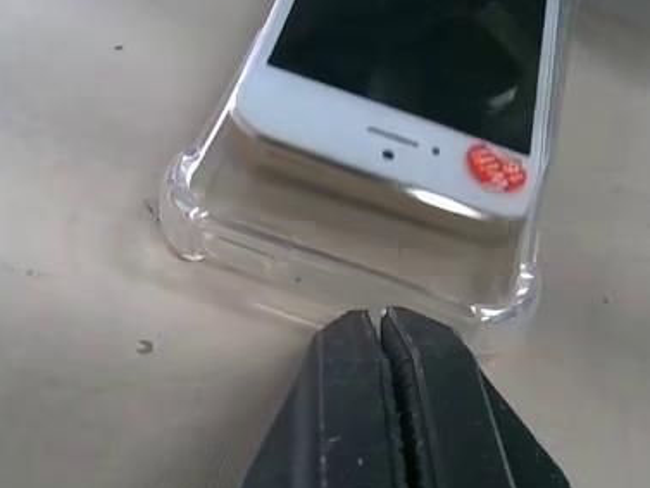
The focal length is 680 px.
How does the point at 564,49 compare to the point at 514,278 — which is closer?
the point at 514,278

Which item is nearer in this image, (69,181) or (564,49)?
(69,181)

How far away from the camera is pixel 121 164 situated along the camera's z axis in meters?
0.117

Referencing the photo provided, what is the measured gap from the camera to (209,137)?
116 millimetres

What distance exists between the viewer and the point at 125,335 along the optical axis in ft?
0.328

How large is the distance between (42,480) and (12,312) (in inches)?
0.95

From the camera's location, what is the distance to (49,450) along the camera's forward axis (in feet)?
0.289

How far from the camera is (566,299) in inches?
4.62

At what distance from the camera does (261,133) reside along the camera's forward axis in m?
0.106

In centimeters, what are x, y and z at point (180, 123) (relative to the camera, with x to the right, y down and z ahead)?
(-2.6, -2.1, 12.2)

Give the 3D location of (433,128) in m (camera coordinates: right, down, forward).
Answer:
(0.018, -0.019, 0.115)

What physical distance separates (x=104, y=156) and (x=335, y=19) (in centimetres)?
4.7

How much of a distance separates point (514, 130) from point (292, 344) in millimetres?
53

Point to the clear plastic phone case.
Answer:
(350,259)

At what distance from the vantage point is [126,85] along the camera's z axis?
0.409 ft

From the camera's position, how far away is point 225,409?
0.095 meters
